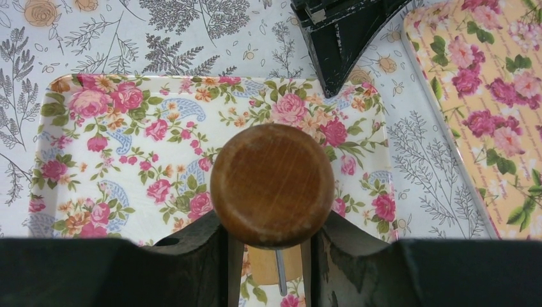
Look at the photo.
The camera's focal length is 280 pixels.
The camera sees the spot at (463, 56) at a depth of 30.3cm.
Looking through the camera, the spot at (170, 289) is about 5.3cm away.
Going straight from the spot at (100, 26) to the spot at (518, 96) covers 44.0cm.
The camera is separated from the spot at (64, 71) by 24.4cm.
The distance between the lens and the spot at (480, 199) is 26.5cm.
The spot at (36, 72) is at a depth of 24.0cm.
